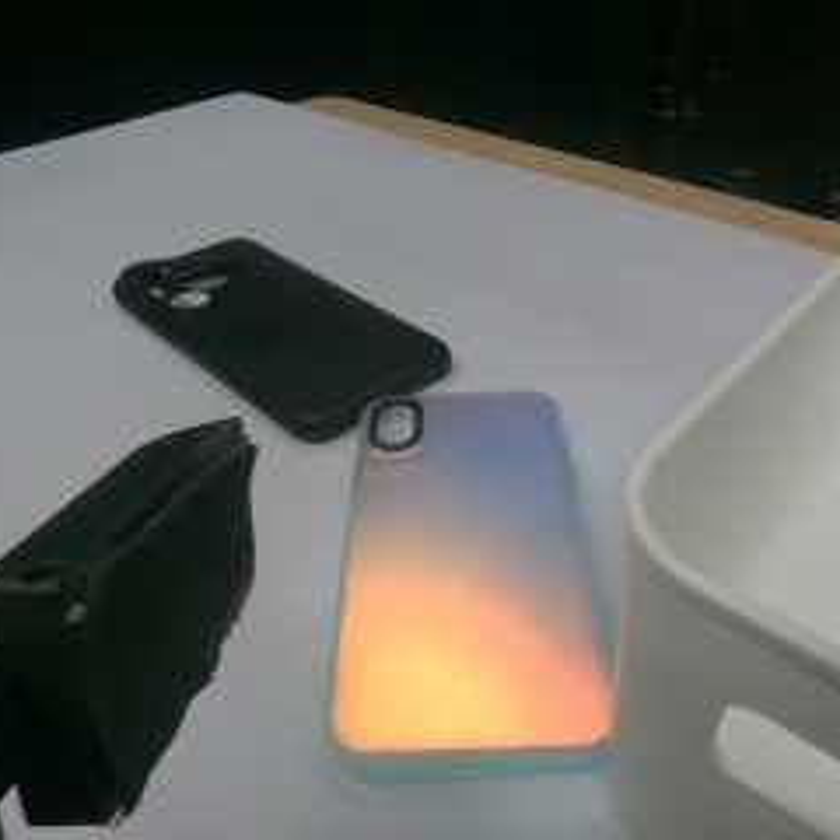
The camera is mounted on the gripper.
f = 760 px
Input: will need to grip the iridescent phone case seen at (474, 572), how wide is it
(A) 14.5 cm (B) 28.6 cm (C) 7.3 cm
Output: C
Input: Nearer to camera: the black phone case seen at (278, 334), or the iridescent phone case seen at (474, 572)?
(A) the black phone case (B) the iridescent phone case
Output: B
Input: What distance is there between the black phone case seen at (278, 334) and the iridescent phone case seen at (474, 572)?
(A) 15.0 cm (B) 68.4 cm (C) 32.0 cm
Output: A
